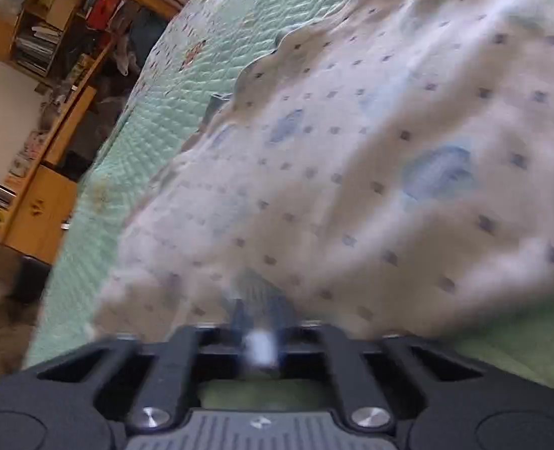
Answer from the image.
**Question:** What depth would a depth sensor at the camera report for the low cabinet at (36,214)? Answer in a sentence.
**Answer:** From the viewpoint of this photo, the low cabinet at (36,214) is 4.4 feet away.

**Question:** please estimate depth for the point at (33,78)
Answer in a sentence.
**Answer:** The camera sees the point at (33,78) at a depth of 6.8 feet.

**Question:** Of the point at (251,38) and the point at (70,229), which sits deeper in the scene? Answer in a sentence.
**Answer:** Comparing the point at (251,38) with the point at (70,229), the object at greater depth is the point at (70,229).

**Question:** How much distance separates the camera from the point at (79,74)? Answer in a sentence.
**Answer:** Looking through the camera, the point at (79,74) is about 6.2 feet away.

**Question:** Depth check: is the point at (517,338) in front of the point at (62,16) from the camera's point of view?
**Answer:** yes

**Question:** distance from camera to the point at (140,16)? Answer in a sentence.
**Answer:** The camera depth at the point at (140,16) is 6.1 feet.

